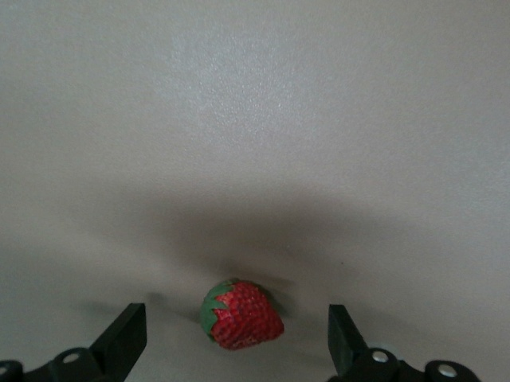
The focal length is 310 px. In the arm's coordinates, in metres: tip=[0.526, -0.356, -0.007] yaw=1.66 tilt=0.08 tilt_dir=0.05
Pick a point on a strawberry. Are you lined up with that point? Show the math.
Strawberry: pixel (240, 318)
Going straight down, the gripper lands at: (238, 311)
Gap right in the image ≈ 0.003 m
Gap up in the image ≈ 0.008 m (measured parallel to the ground, though from here the point appears below the landing spot)
Image right, in the arm's axes = (cos(yaw), sin(yaw)) = (cos(1.66), sin(1.66)) = (-0.089, 0.996)
Image up, in the arm's axes = (-sin(yaw), cos(yaw)) = (-0.996, -0.089)
Move = gap right × image right + gap up × image up = 0.003 × (-0.089, 0.996) + 0.008 × (-0.996, -0.089) = (-0.008, 0.002) m
Goal = tip + move = (0.526, -0.356) + (-0.008, 0.002) = (0.518, -0.354) m
Distance to move = √((-0.008)² + 0.002²) = 0.008 m
Lined up (within 0.02 m)? 0.008 < 0.02, so yes
